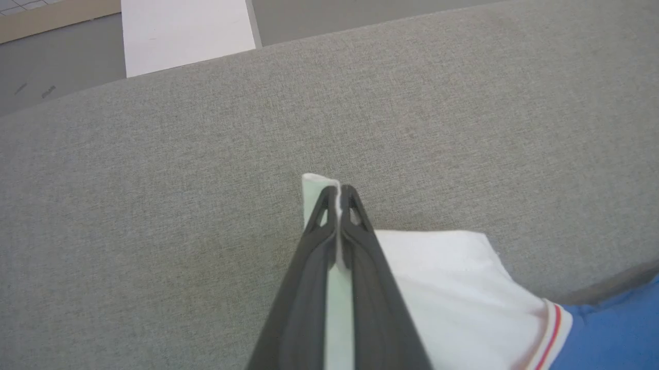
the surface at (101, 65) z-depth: 50.5 centimeters
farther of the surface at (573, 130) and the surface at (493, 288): the surface at (573, 130)
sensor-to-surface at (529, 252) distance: 14.2 centimeters
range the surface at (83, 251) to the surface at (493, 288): 23.3 centimeters
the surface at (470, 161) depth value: 15.2 centimeters
